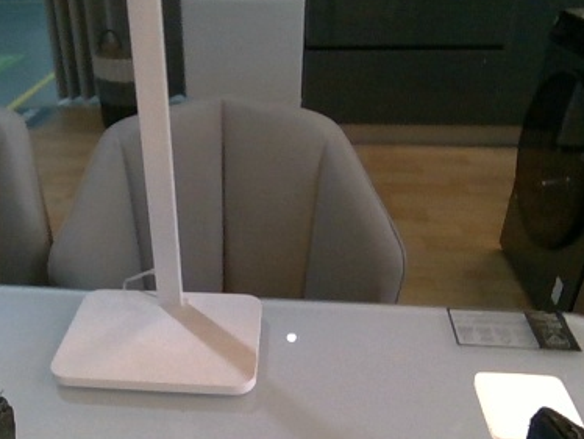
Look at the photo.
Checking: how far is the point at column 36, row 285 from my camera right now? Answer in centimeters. 93.0
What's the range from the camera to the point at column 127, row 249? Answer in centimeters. 91.5
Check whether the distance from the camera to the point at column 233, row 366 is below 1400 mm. Yep
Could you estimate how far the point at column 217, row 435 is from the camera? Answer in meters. 0.588
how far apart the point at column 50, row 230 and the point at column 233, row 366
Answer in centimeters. 45.1
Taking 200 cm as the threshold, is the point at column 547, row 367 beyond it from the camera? Nope
